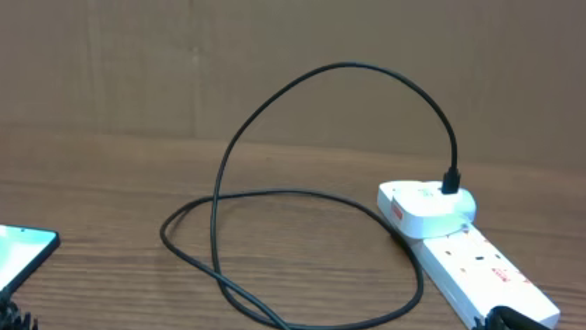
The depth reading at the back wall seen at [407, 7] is 54.8 cm.
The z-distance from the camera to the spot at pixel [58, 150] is 58.0 cm.
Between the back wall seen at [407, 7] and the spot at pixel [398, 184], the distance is 23.1 cm.
